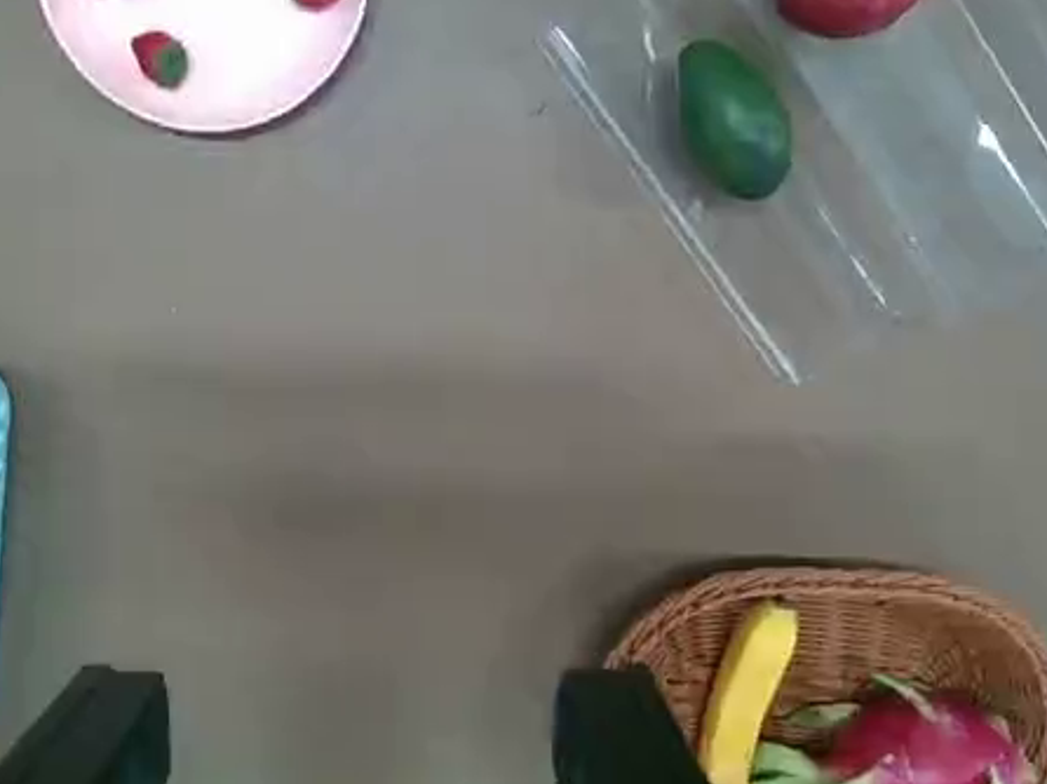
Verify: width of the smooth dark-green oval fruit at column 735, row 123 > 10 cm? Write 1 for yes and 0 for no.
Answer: 0
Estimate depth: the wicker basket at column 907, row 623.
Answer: 66.0 cm.
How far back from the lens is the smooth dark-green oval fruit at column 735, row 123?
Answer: 51.1 cm.
